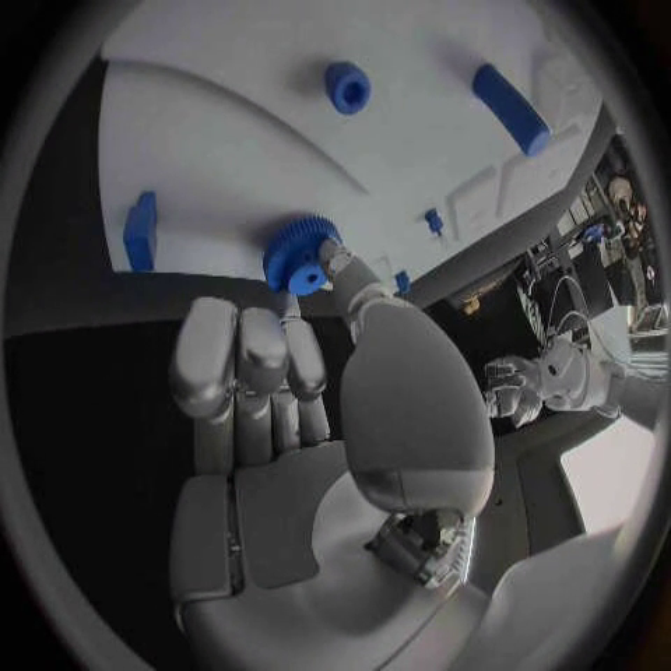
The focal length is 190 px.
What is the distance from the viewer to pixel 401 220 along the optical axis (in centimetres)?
15.1

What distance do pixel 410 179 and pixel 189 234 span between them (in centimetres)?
14.8

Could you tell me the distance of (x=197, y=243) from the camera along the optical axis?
3.95 inches

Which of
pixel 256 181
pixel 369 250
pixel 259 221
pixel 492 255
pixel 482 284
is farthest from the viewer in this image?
pixel 482 284

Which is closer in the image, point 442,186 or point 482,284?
point 442,186

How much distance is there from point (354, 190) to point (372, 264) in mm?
109

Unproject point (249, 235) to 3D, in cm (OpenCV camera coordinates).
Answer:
(-5.5, -5.5, 11.5)

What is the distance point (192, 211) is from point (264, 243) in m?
0.057

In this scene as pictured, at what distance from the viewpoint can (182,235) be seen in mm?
89

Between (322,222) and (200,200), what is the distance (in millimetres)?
78

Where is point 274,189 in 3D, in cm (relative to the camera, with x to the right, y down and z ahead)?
(-3.1, -6.6, 9.2)

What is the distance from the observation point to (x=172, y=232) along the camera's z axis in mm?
83

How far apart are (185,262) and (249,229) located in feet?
0.171

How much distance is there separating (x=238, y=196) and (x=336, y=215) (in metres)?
0.069

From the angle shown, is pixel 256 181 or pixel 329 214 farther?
pixel 329 214

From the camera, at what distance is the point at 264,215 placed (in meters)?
0.106

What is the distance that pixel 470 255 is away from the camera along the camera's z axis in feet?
0.992

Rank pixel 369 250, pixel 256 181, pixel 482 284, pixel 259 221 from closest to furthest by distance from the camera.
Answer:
pixel 256 181
pixel 259 221
pixel 369 250
pixel 482 284

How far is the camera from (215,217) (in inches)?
3.58

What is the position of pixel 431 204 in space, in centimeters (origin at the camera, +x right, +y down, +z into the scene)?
(9.0, -9.4, 13.9)

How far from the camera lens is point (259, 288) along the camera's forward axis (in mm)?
181

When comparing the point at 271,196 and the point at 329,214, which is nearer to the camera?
the point at 271,196

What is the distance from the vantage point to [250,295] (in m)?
0.187
